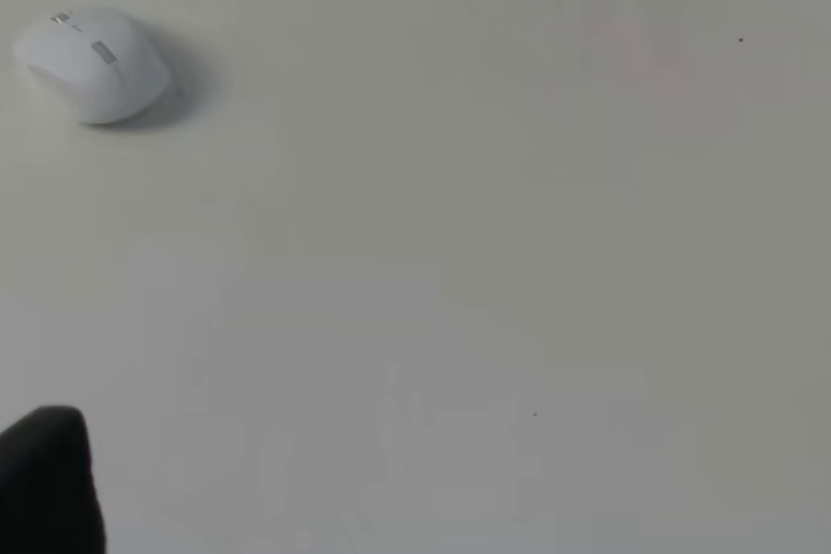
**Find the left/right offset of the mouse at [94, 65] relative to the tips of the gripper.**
Left by 16.4 cm

